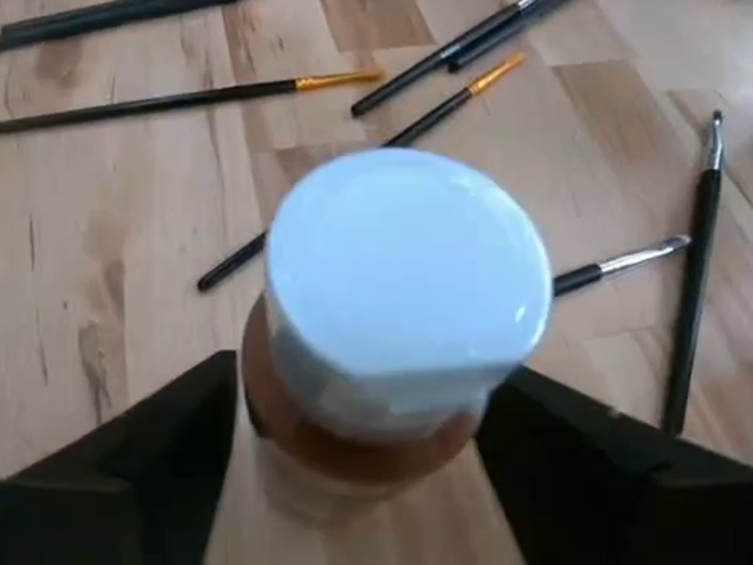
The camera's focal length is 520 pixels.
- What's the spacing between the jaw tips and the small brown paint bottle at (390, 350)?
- 6.2 cm
